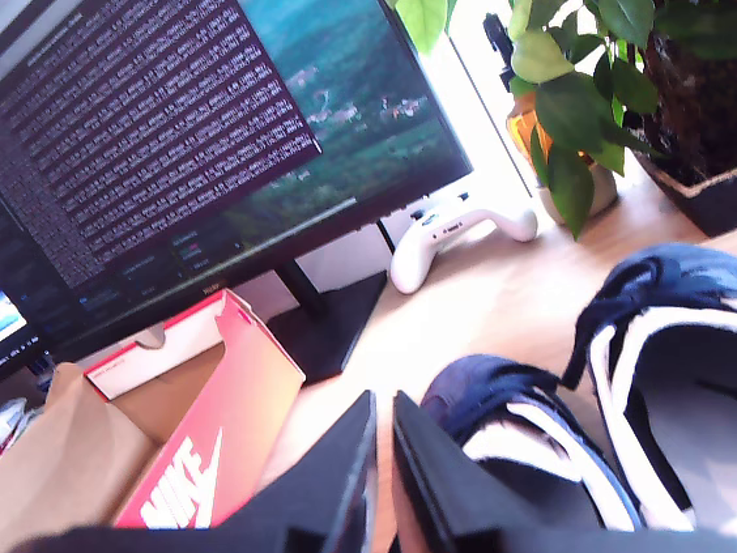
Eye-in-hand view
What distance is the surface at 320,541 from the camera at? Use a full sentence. The distance from the camera to the surface at 320,541 is 2.8 inches.
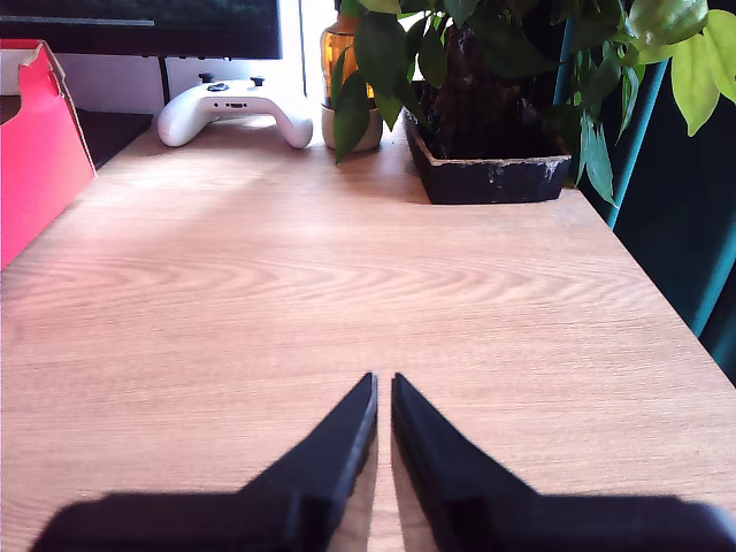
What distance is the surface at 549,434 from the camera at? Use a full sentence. The distance from the camera to the surface at 549,434 is 10.3 inches.
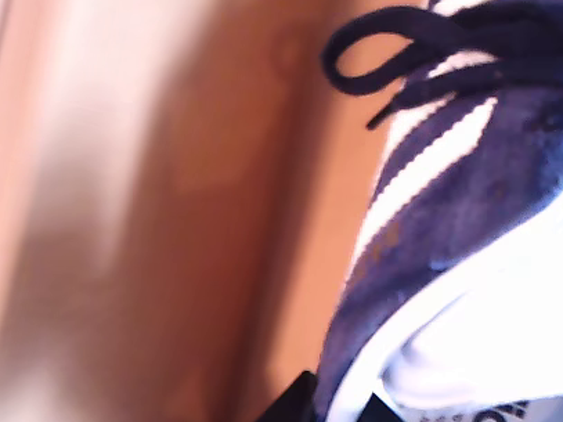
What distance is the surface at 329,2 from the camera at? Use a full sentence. The distance from the camera to the surface at 329,2 is 9.8 inches.
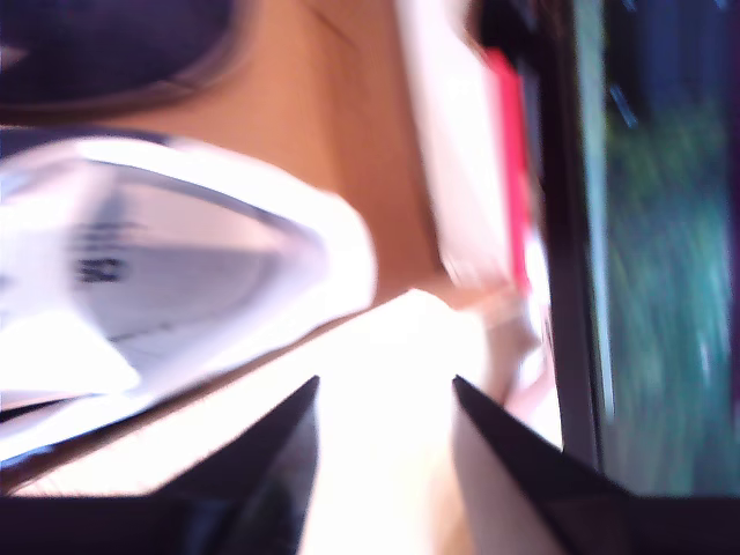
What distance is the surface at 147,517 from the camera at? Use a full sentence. The distance from the camera to the surface at 147,517 is 2.2 inches.
